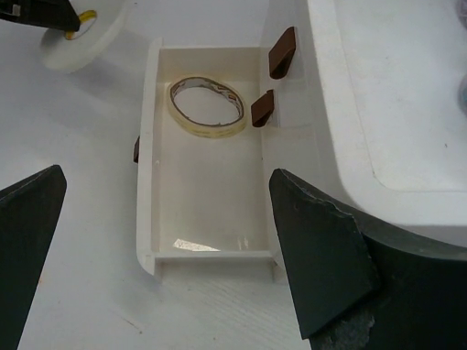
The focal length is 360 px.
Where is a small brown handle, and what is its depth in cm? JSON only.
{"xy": [282, 53], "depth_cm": 25.1}
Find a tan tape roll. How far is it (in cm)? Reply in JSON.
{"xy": [202, 130], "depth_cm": 44.6}
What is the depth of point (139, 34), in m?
0.532
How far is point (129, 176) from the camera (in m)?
0.430
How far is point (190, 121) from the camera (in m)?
0.451
